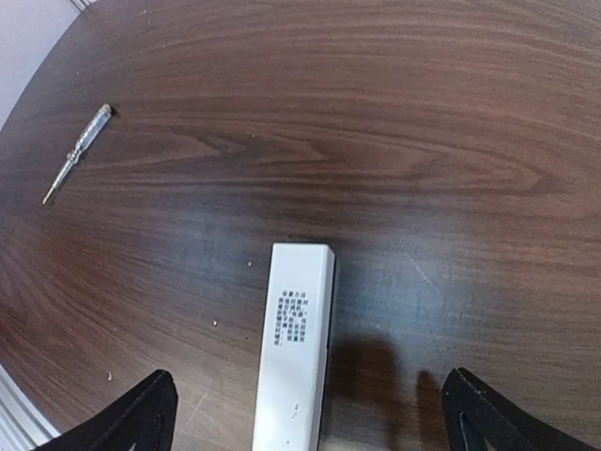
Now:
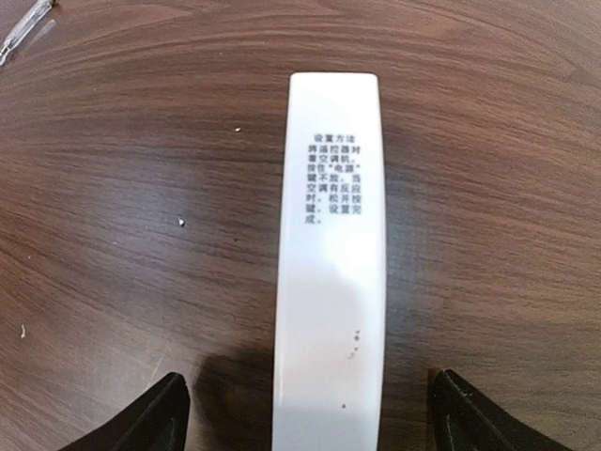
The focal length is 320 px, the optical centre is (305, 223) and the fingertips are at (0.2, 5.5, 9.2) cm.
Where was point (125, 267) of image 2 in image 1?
[180, 346]
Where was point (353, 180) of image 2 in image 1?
[302, 322]
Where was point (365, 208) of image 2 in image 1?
[307, 339]
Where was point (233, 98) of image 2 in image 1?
[247, 238]
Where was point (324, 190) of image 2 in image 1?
[285, 326]
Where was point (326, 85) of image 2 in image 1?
[293, 254]
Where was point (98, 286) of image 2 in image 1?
[163, 355]
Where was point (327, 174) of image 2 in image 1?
[287, 317]
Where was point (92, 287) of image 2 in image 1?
[159, 355]
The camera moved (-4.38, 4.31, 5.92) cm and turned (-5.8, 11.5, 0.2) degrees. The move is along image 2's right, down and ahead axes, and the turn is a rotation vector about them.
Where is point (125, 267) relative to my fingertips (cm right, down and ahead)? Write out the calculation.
Match in image 1: (180, 346)
Lens distortion: too large to triangulate
Estimated depth ≈ 11.1 cm
Right of the camera ≈ -7.1 cm
Down from the camera ≈ 1.7 cm
From the fingertips = (right, down, depth) - fingertips = (-7.1, 1.7, 11.1) - (0.2, 5.5, 9.2) = (-7.3, -3.8, 1.9) cm
Would the fingertips close on that exact spot? no
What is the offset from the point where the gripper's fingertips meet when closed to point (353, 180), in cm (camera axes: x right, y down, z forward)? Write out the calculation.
Match in image 1: (302, 322)
Lens distortion: small
With the camera's turn undone = (302, 322) rotated by (5.8, -11.5, -0.2) degrees = (238, 289)
Parallax in x = 238 - 353 = -115 px
Pixels from centre = 238 - 305 = -67 px
Depth = (focal length × move right - pixels from centre × move ahead) / parallax = (320 × (-4.38) - (-67) × 5.92) / (-115) = (-1401.6 - (-396.64)) / (-115) = -1004.96 / (-115) = 8.7 cm
Right of the camera = (x - centre x) × depth / focal length = (353 - 305) × 8.7 / 320 = 1.3 cm
Down from the camera = (y - centre y) × depth / focal length = (180 - 223) × 8.7 / 320 = -1.2 cm
From the fingertips = (right, down, depth) - fingertips = (1.3, -1.2, 8.7) - (0.2, 5.5, 9.2) = (1.1, -6.7, -0.5) cm
Would the fingertips close on that exact spot? no
